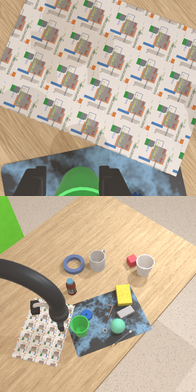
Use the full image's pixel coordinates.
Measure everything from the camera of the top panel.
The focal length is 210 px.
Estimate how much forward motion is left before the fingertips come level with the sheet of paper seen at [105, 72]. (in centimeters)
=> 15.1
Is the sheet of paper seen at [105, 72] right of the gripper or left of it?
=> right
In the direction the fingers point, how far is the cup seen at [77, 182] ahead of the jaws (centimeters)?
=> 6.7
